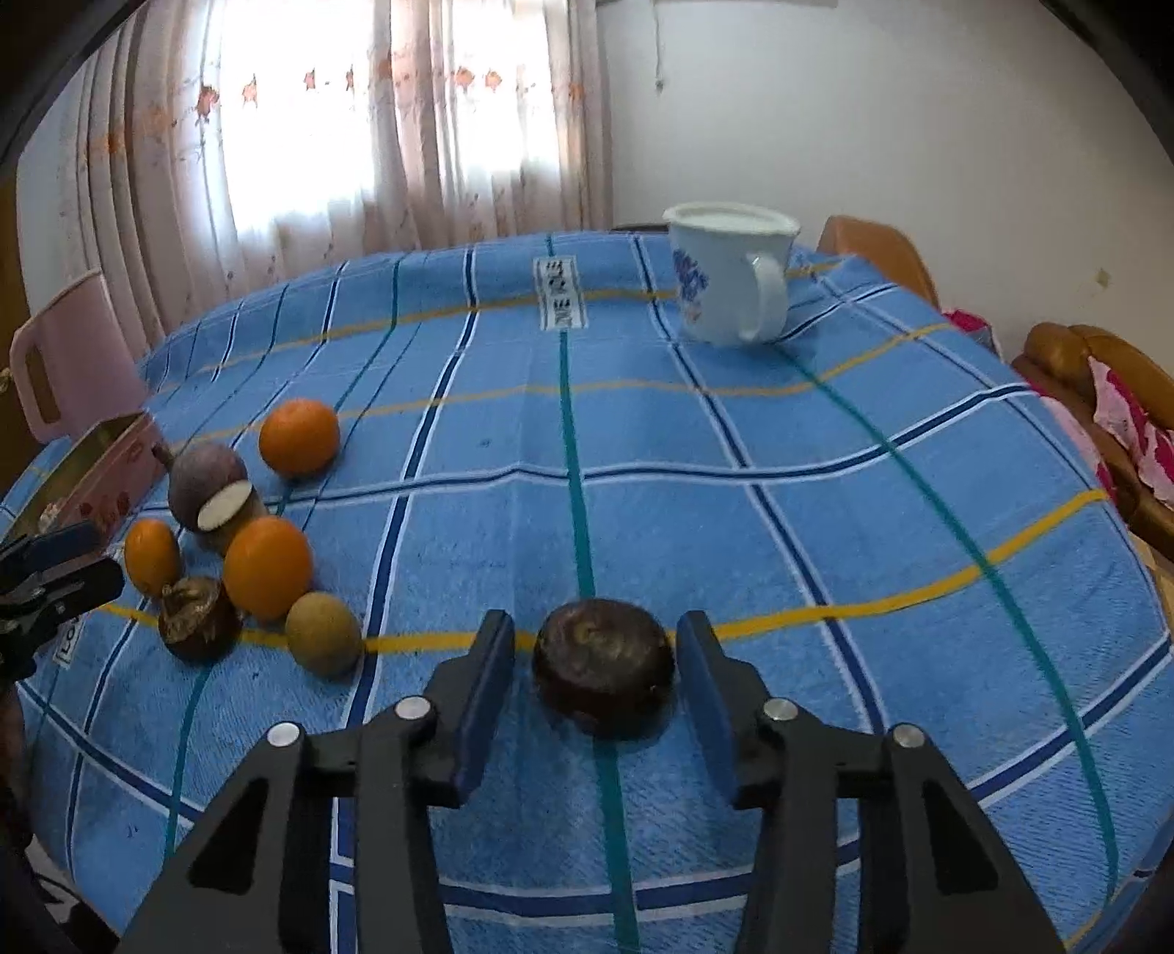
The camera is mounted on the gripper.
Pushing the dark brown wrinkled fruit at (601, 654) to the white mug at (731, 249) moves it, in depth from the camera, farther
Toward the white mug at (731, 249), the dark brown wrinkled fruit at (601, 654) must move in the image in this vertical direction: up.
